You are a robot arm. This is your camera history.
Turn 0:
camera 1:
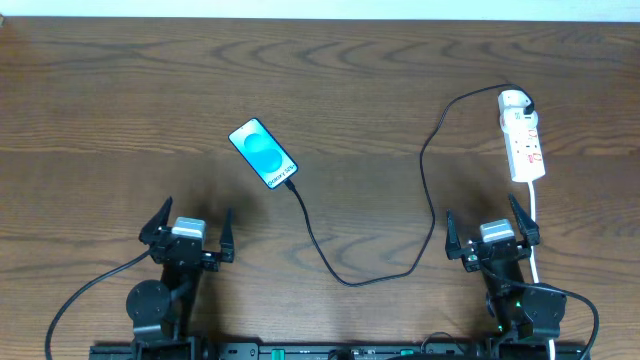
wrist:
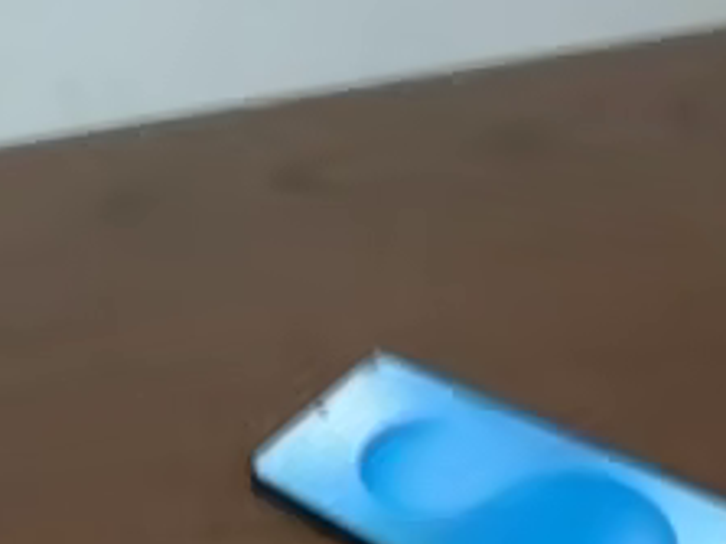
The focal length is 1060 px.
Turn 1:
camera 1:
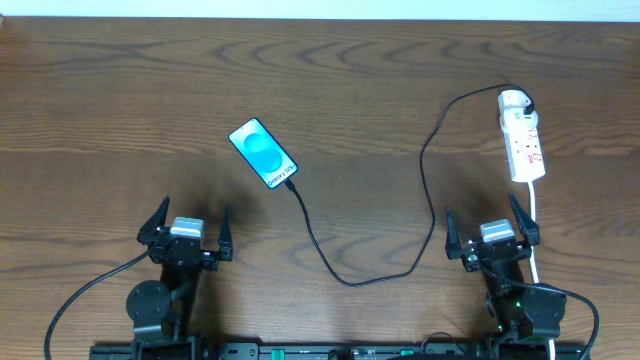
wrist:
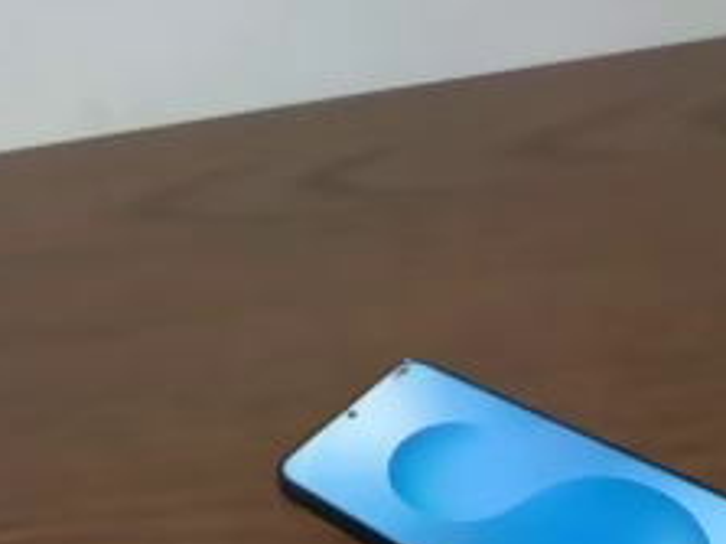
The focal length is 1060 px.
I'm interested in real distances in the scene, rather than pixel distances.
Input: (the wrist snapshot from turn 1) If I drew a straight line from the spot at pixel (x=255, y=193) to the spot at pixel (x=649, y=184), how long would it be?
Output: 18.7 cm
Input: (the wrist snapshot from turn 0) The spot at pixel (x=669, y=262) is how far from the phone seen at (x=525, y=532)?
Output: 17.1 cm
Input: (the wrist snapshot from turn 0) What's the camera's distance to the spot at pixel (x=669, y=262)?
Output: 44.5 cm
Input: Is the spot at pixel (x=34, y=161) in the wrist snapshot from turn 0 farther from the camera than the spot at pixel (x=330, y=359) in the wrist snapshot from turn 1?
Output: yes
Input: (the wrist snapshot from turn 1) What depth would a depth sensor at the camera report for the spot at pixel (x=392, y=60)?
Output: 61.5 cm
